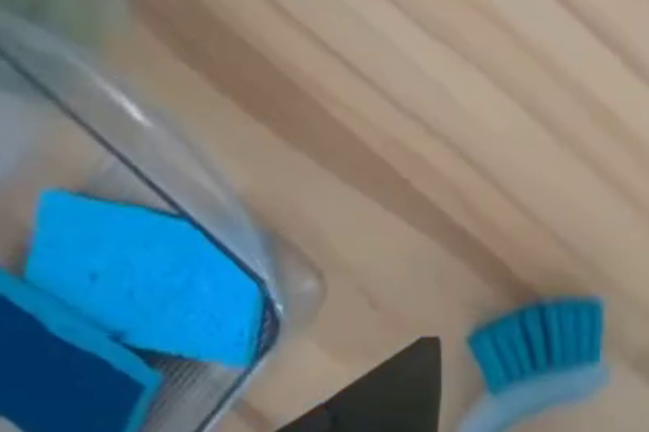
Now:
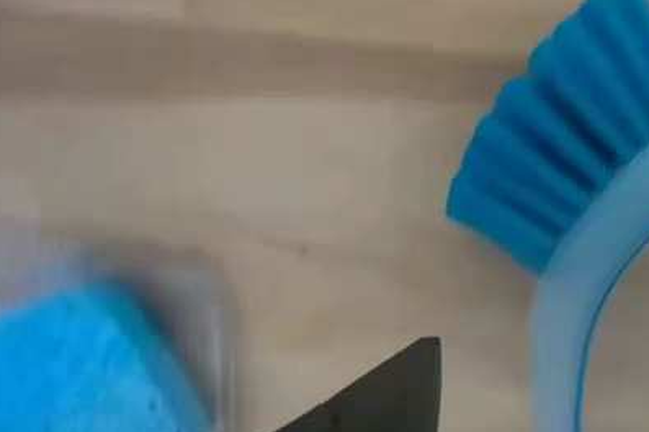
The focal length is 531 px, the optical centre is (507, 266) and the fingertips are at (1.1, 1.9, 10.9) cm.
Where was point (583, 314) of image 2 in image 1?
[498, 423]
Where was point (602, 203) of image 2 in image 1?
[537, 378]
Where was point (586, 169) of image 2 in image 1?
[538, 360]
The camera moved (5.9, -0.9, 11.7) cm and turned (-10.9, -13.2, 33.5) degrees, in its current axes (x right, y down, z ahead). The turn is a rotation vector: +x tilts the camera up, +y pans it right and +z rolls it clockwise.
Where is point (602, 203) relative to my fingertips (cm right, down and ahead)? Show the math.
Same point in image 1: (537, 378)
Lens distortion: small
With the camera's turn undone = (537, 378) rotated by (10.9, 13.2, -33.5) degrees = (686, 212)
Parallax in x = 686 − 602 = 84 px
Pixels from centre = 686 − 507 = 179 px
Depth = (focal length × move right − pixels from centre × move ahead) ÷ parallax = (531 × 5.9 − 179 × 11.7) ÷ 84 = (3132.9 − 2094.3) ÷ 84 = 1038.6 ÷ 84 = 12.4 cm
Right of the camera = (x − centre x) × depth ÷ focal length = (602 − 507) × 12.4 ÷ 531 = 2.2 cm
Down from the camera = (y − centre y) × depth ÷ focal length = (203 − 266) × 12.4 ÷ 531 = -1.5 cm
Offset = (right, down, depth) − fingertips = (2.2, -1.5, 12.4) − (1.1, 1.9, 10.9) = (1.1, -3.4, 1.5) cm
Would the fingertips close on that exact spot? no
